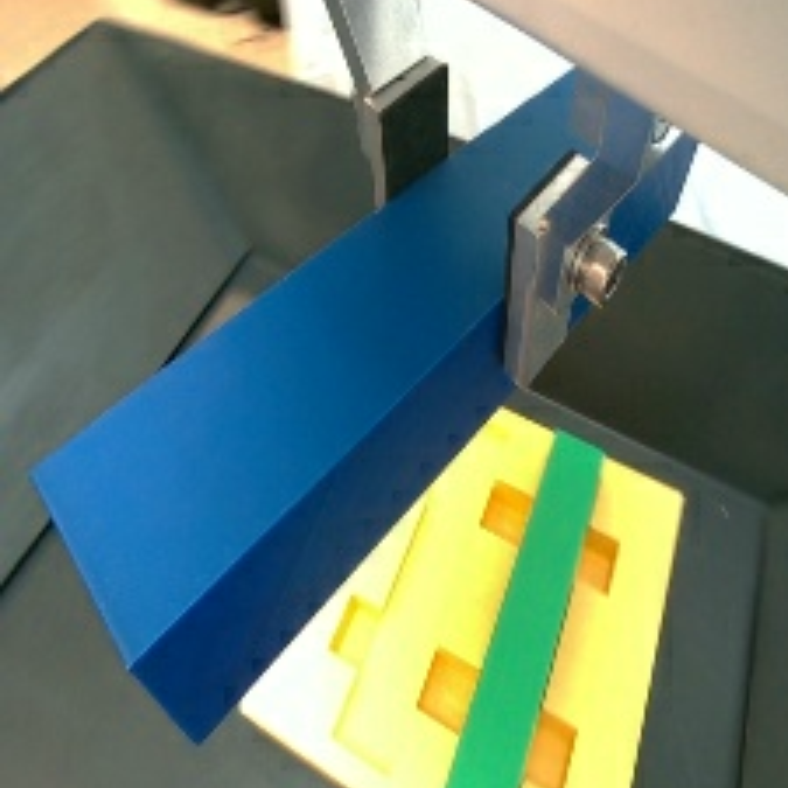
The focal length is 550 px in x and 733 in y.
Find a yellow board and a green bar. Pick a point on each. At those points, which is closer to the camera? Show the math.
Yellow board: at (376, 695), depth: about 35.1 cm
Green bar: at (488, 775), depth: about 29.7 cm
Compare the depths: 29.7 < 35.1
Closer: green bar
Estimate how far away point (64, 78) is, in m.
0.483
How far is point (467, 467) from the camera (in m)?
0.422
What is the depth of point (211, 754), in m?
0.375
